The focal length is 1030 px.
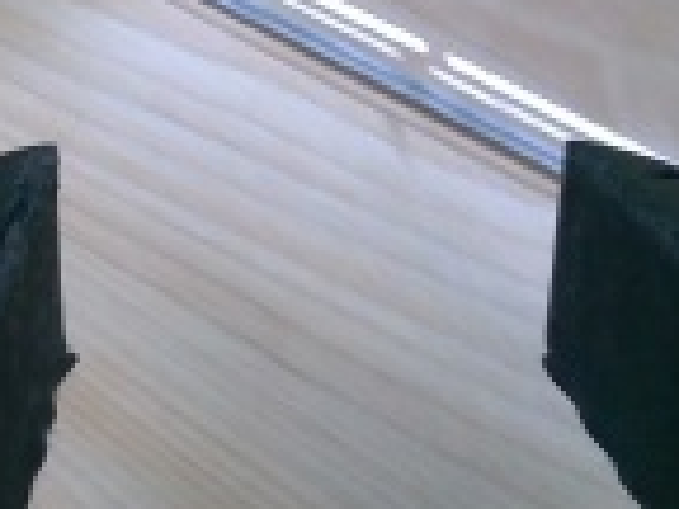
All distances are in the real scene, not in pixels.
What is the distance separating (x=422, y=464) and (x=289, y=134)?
6.1 centimetres

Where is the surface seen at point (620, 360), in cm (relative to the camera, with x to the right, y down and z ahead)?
(2.4, 0.9, 9.3)

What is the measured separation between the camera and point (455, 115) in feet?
0.615

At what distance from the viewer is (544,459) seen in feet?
0.545

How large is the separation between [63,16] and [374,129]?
0.065 metres

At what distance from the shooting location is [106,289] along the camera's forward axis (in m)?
0.174

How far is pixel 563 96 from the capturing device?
18.9 centimetres

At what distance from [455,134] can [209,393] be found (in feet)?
0.208

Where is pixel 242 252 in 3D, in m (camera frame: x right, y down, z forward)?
(-0.017, -0.001, 0.177)

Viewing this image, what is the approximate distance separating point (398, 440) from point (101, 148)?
7.3 cm

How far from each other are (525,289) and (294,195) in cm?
4.2

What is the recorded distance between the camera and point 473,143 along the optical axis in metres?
0.186

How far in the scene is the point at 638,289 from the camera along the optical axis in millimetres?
89

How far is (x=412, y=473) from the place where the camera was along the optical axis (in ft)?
0.540

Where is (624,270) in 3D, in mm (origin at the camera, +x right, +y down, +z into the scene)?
(24, 1, 91)

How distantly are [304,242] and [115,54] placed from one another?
5.3 cm

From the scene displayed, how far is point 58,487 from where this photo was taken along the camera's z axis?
161mm

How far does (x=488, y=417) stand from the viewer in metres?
0.168
